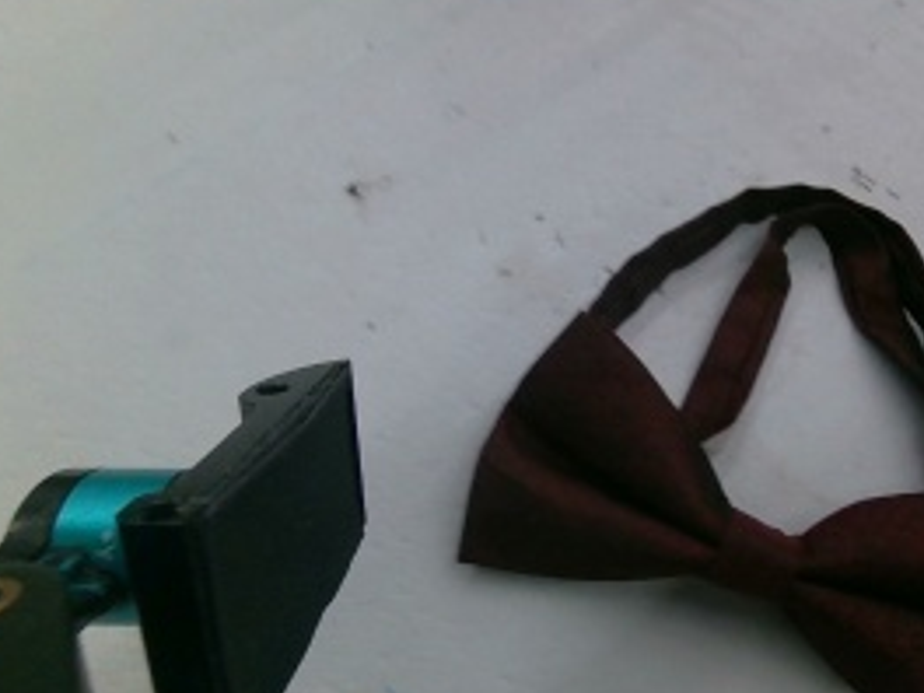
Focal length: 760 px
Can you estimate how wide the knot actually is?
1.6 cm

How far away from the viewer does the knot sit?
15.3 cm

